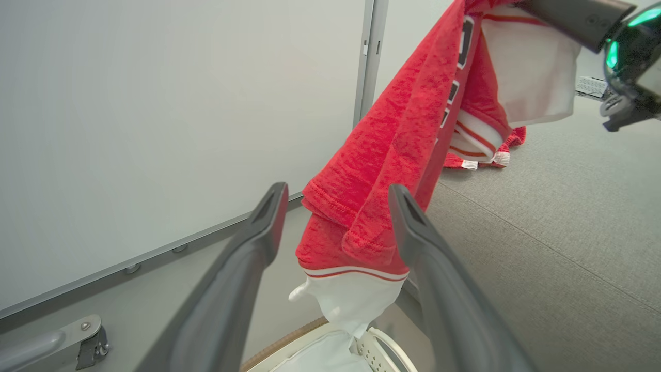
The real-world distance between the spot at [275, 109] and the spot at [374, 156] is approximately 20 inches.
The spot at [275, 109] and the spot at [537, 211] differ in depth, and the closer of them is the spot at [537, 211].
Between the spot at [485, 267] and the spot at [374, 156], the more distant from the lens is the spot at [485, 267].
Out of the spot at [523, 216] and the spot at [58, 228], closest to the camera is the spot at [523, 216].
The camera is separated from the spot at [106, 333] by 18 inches.
